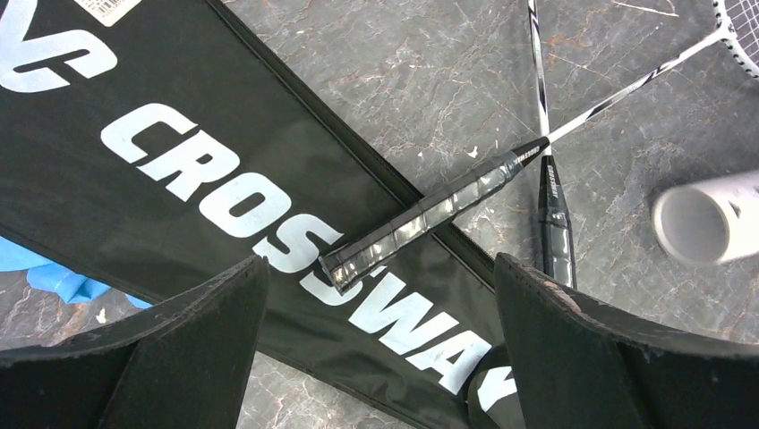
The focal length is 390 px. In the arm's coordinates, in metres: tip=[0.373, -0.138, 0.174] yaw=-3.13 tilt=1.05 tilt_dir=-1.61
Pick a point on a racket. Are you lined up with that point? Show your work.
Racket: pixel (349, 263)
Going straight down, the gripper lands at: (368, 271)
Error right in the image ~ -0.014 m
Error up in the image ~ 0.005 m
Image right, in the arm's axes = (cos(yaw), sin(yaw)) = (cos(-3.13), sin(-3.13)) = (-1.000, -0.012)
Image up, in the arm's axes = (-sin(yaw), cos(yaw)) = (0.012, -1.000)
Move = error right * image right + error up * image up = -0.014 * (-1.000, -0.012) + 0.005 * (0.012, -1.000) = (0.014, -0.005) m
New position = tip + move = (0.373, -0.138) + (0.014, -0.005) = (0.387, -0.143) m
Distance to move = sqrt(0.014**2 + (-0.005)**2) = 0.015 m
Lined up (within 0.02 m)? 0.015 < 0.02, so yes
